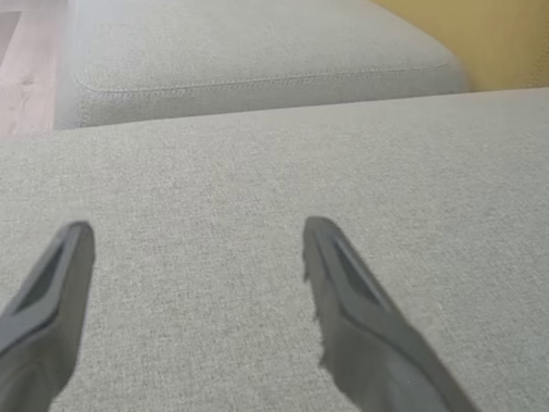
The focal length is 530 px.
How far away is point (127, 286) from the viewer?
27.8 cm

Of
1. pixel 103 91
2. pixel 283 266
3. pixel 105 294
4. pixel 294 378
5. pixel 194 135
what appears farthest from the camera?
pixel 103 91

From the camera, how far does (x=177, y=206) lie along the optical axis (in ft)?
1.12

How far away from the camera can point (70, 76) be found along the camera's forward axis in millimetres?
674

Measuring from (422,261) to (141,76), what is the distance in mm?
456

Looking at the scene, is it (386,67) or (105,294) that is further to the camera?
(386,67)

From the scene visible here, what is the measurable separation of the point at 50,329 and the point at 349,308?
46 millimetres

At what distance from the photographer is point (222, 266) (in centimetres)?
29.5

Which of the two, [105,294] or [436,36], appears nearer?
[105,294]

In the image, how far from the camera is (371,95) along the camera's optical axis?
0.71 meters

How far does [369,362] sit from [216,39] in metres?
0.68

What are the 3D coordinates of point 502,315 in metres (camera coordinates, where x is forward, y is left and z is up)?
(0.280, -0.111, -0.054)

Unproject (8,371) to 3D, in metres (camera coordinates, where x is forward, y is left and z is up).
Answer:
(0.068, 0.036, -0.022)

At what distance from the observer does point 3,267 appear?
284 millimetres

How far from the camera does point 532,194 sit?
1.212ft

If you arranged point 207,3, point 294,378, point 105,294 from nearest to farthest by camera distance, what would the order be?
point 294,378, point 105,294, point 207,3

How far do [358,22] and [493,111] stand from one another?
36.3 cm

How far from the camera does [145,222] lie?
0.33 metres

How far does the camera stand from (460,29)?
32.73 inches

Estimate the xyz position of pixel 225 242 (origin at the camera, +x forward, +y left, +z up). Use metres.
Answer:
(0.311, 0.029, -0.021)

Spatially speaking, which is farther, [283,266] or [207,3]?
[207,3]

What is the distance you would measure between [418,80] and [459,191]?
402mm

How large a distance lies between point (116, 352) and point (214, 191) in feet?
0.46
